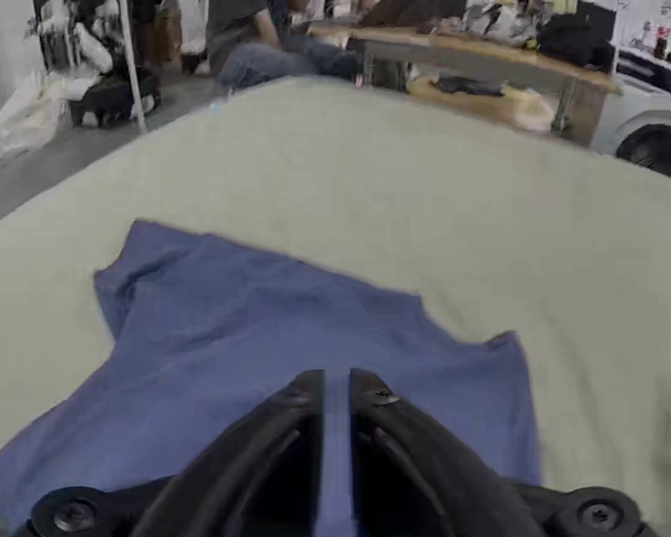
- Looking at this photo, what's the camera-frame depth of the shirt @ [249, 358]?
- About 30.4 cm.
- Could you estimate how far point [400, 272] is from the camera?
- About 39.5 cm.
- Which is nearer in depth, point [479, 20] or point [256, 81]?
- Point [479, 20].
